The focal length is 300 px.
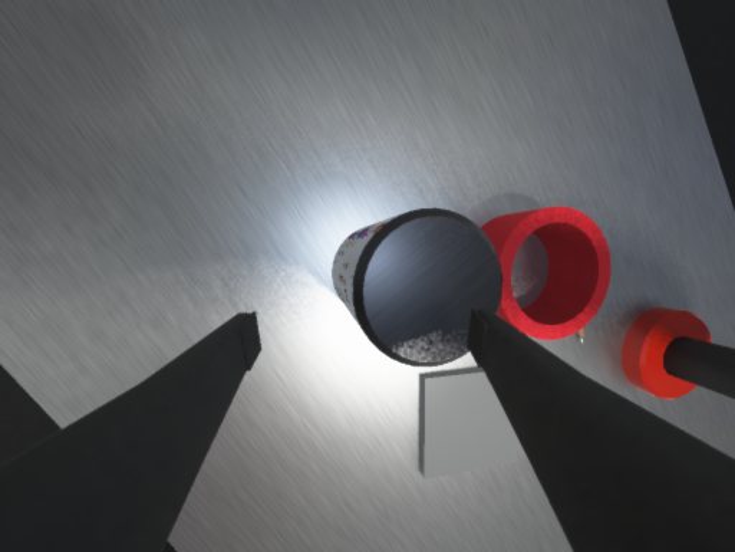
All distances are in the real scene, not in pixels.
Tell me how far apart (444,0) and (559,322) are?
264mm

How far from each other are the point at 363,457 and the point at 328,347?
0.103 metres

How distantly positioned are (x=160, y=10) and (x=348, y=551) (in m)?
0.432

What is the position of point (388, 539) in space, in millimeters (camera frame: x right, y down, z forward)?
(19, 234, 265)

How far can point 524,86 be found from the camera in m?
0.253

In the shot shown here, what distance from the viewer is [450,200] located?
248 mm

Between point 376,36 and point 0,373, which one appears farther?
point 0,373

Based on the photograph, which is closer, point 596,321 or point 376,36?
point 376,36

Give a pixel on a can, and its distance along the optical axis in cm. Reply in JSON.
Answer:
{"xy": [418, 283], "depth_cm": 13.1}

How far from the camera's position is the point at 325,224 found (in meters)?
0.229

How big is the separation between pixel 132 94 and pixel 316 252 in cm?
15.7

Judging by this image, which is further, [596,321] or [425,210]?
[596,321]

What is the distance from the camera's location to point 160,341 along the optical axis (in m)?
0.212

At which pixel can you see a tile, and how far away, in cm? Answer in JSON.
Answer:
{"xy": [462, 424], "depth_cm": 25.9}

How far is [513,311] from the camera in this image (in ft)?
0.704

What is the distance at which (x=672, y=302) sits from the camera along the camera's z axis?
309 millimetres

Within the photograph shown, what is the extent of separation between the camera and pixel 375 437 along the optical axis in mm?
254

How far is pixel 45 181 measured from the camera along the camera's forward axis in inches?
7.49

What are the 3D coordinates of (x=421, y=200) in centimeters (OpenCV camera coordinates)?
(4.4, -6.1, 24.3)
